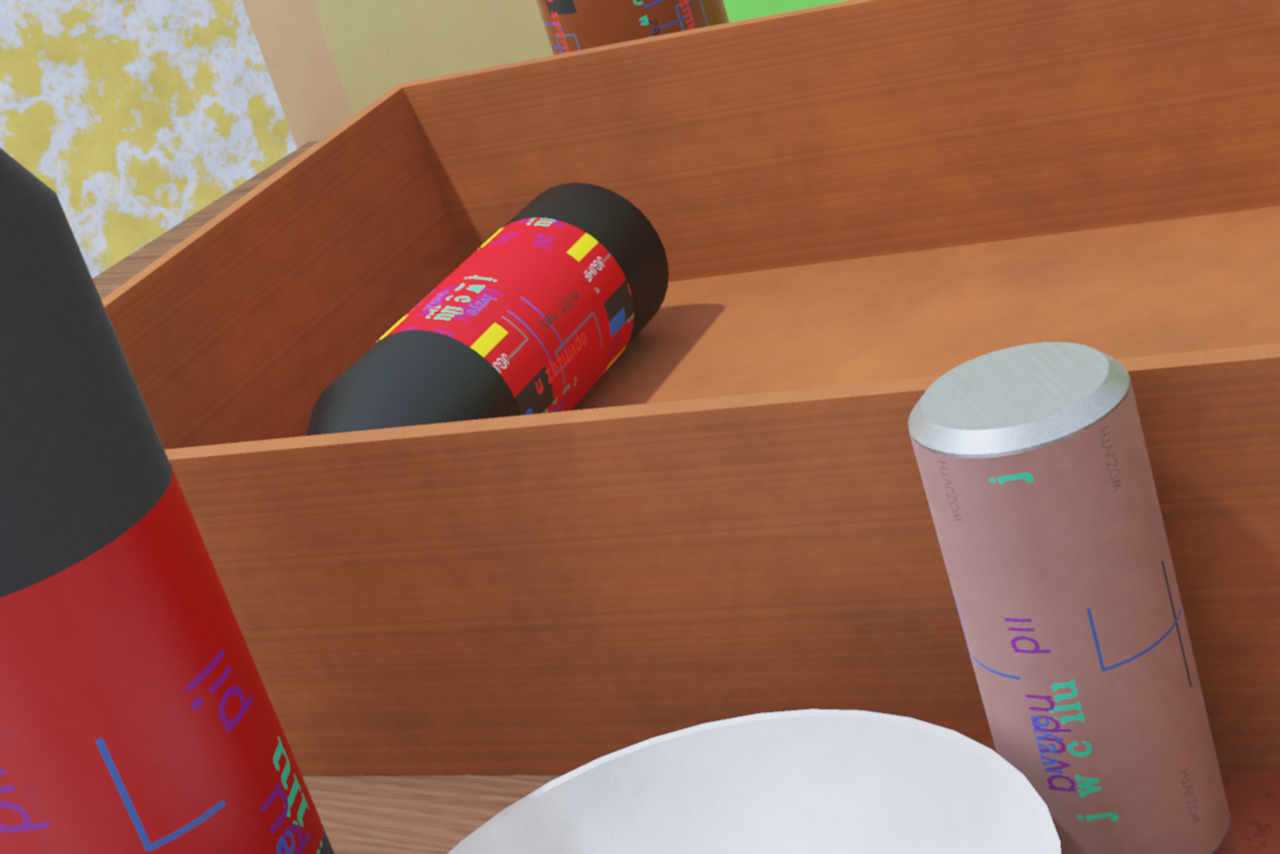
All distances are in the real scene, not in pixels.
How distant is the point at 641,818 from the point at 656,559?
7.8 centimetres

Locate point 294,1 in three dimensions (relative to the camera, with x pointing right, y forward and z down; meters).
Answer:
(-0.234, 1.498, -0.288)

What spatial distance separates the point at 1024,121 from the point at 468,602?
39.9 centimetres

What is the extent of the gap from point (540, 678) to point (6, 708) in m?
0.179

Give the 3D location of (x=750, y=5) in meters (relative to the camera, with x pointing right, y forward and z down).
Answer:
(0.066, 1.317, -0.251)

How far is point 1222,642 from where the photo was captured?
571 millimetres

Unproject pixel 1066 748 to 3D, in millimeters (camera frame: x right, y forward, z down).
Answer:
(103, 534, 78)

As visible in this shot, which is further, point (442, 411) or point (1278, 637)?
point (442, 411)

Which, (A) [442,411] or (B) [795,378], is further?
(B) [795,378]

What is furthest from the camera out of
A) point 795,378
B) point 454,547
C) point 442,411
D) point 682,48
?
point 682,48

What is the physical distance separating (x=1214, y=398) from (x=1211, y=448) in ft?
0.046

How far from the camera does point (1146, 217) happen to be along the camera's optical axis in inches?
37.30

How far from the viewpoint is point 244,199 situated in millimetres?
959

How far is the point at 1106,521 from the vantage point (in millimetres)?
511

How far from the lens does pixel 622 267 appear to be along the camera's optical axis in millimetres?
948

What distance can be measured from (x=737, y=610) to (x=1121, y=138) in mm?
393

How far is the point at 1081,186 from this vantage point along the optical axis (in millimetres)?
952

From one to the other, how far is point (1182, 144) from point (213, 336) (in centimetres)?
41.3

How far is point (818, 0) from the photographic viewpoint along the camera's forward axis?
1.292m

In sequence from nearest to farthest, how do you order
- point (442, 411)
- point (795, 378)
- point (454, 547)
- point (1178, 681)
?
point (1178, 681), point (454, 547), point (442, 411), point (795, 378)

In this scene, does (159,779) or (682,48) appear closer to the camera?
(159,779)

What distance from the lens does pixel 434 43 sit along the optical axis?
4.771 ft

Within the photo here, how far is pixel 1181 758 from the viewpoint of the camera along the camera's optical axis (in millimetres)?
539
